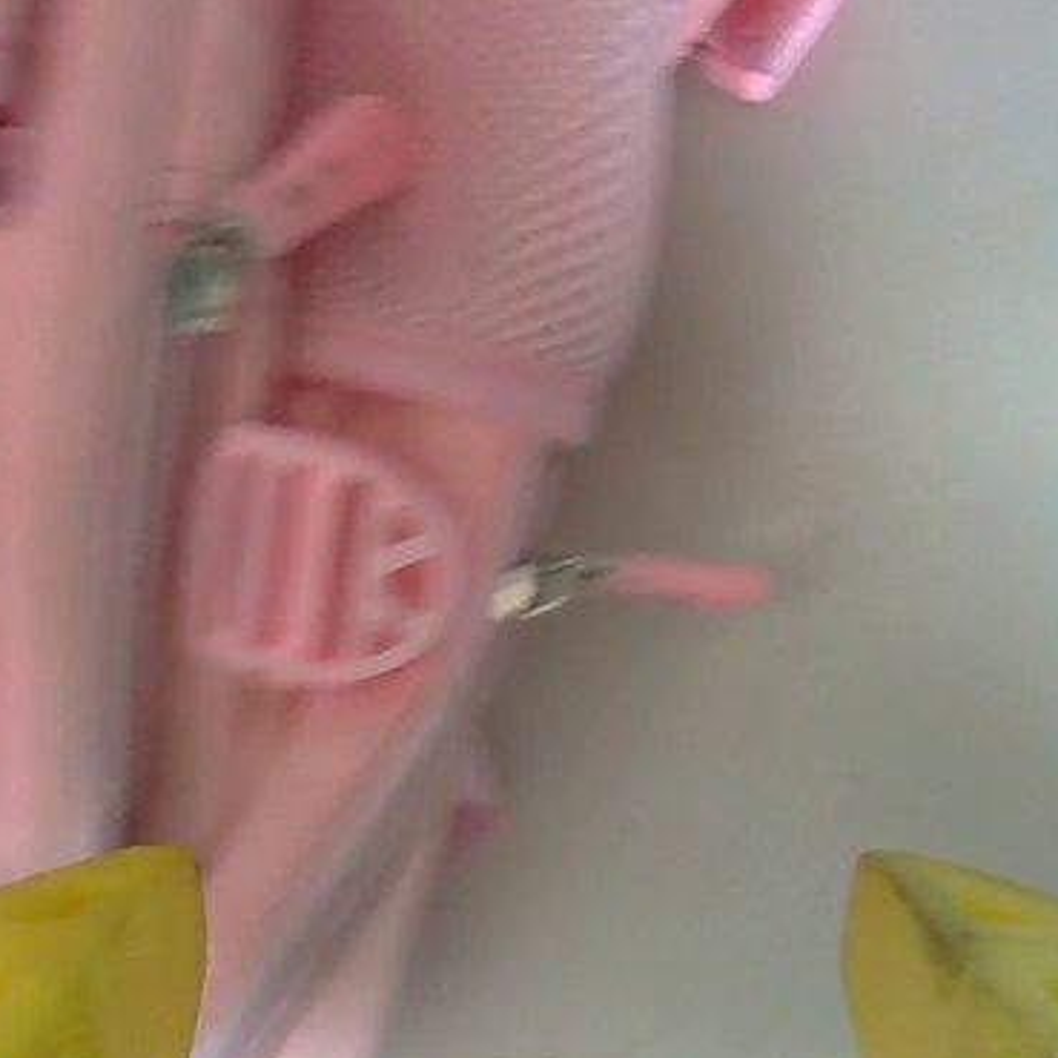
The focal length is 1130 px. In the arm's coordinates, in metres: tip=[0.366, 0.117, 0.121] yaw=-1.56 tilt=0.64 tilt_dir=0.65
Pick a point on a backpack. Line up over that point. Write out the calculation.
Backpack: at (130, 213)
Spot straight below the gripper: (778, 726)
Error right in the image: about -0.065 m
Error up in the image: about 0.073 m
Image right, in the arm's axes = (cos(yaw), sin(yaw)) = (cos(-1.56), sin(-1.56)) = (0.011, -1.000)
Image up, in the arm's axes = (-sin(yaw), cos(yaw)) = (1.000, 0.011)
Move = error right * image right + error up * image up = -0.065 * (0.011, -1.000) + 0.073 * (1.000, 0.011) = (0.072, 0.066) m
New position = tip + move = (0.366, 0.117) + (0.072, 0.066) = (0.438, 0.183) m
Length of the move = sqrt(0.072^2 + 0.066^2) = 0.098 m
Already lined up (within 0.02 m)? 0.098 >= 0.02, so no
